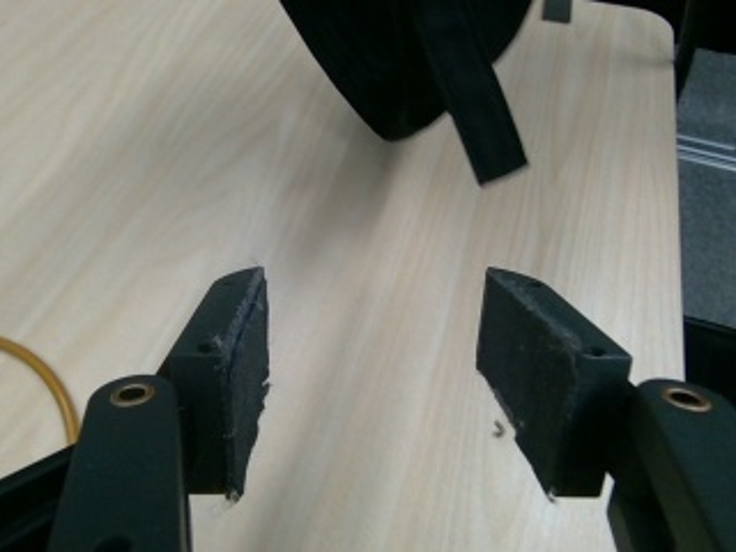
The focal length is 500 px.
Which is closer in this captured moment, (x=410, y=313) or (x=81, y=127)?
(x=410, y=313)

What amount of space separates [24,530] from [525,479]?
185mm

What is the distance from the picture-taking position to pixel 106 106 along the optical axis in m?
0.314

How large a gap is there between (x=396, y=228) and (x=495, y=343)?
0.569ft

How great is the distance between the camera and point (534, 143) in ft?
1.018

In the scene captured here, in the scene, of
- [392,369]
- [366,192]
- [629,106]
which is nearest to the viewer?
[392,369]

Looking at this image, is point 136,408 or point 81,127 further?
point 81,127

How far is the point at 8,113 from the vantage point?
0.307 m

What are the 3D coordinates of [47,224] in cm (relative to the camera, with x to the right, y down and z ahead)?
(-17.4, -2.8, 25.8)

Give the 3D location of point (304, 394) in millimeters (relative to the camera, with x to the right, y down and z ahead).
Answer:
(-28, 51, 215)

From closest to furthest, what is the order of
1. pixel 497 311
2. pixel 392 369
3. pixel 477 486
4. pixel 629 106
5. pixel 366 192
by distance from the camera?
pixel 497 311 → pixel 477 486 → pixel 392 369 → pixel 366 192 → pixel 629 106

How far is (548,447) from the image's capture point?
0.263 ft

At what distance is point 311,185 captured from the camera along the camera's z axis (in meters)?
0.282

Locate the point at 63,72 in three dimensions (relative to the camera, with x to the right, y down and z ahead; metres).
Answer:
(-0.214, -0.143, 0.334)

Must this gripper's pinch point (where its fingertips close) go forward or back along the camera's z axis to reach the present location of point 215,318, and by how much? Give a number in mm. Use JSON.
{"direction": "back", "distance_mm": 32}

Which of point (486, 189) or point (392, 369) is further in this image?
point (486, 189)

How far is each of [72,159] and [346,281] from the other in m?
0.185

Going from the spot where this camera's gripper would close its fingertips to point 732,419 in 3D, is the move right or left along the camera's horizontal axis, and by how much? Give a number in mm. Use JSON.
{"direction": "right", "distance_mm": 46}

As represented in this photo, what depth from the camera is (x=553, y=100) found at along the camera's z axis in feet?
1.096

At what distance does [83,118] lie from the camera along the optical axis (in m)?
0.307

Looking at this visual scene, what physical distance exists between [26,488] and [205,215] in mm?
221

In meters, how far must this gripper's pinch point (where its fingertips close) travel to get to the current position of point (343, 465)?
0.111

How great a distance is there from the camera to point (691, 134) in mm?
1398

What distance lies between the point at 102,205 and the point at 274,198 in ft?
0.315

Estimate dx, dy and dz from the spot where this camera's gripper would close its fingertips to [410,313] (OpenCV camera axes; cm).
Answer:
(1.9, 1.1, 12.6)

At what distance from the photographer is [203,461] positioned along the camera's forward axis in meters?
0.075

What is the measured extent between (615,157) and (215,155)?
0.782 ft
